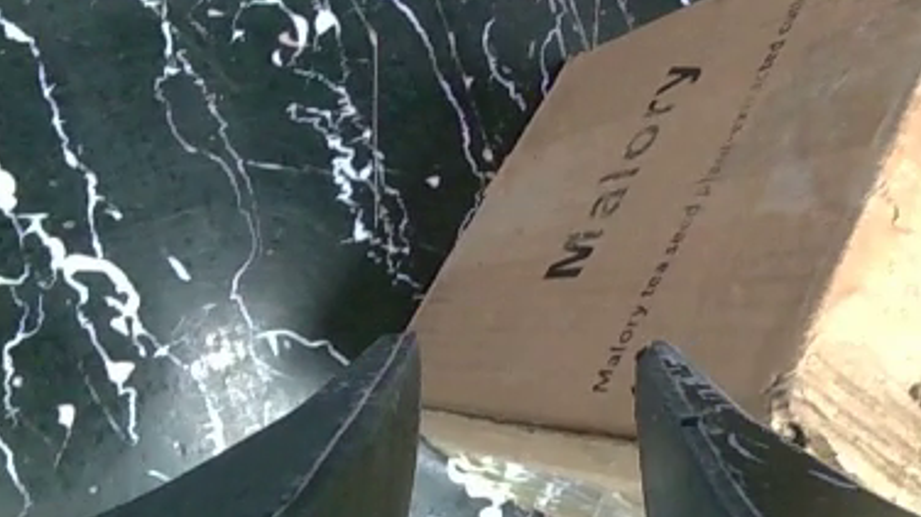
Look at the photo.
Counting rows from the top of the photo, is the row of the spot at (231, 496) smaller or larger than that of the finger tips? larger
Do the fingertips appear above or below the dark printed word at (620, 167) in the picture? below
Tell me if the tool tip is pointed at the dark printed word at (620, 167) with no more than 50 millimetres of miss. no
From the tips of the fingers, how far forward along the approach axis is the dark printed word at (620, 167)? approx. 5.0 inches
